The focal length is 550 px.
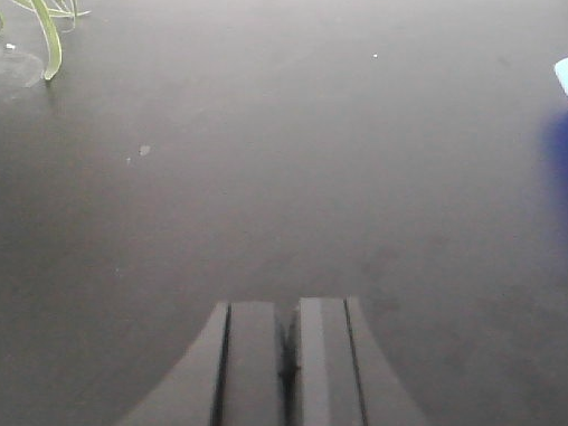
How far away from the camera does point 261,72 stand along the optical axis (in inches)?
21.40

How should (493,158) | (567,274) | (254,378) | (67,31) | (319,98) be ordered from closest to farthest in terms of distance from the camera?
1. (254,378)
2. (567,274)
3. (493,158)
4. (319,98)
5. (67,31)

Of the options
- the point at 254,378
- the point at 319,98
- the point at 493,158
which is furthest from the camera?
the point at 319,98

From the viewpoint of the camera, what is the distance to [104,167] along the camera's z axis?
413mm

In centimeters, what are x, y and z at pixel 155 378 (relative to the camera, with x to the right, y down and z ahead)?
(-6.0, 7.7, 26.0)

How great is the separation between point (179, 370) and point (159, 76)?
19.16 inches

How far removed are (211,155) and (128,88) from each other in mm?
152

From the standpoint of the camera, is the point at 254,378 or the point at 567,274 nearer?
the point at 254,378

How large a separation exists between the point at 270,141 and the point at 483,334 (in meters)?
0.226

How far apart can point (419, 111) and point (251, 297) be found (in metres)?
0.255

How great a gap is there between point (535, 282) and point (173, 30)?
49.3 cm

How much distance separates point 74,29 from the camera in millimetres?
649

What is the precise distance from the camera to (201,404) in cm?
8.3

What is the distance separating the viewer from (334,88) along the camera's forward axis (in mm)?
510

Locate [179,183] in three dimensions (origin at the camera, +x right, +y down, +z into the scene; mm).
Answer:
(-75, -21, 394)

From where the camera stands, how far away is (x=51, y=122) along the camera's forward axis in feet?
1.544

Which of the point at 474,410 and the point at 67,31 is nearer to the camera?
the point at 474,410

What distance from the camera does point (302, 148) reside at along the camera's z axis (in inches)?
16.89

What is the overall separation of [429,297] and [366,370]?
0.722 ft

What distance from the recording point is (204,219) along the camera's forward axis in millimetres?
361

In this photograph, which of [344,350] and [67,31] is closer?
[344,350]

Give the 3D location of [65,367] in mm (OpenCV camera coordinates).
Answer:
(-106, 75, 271)

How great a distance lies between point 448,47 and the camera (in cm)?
58.0
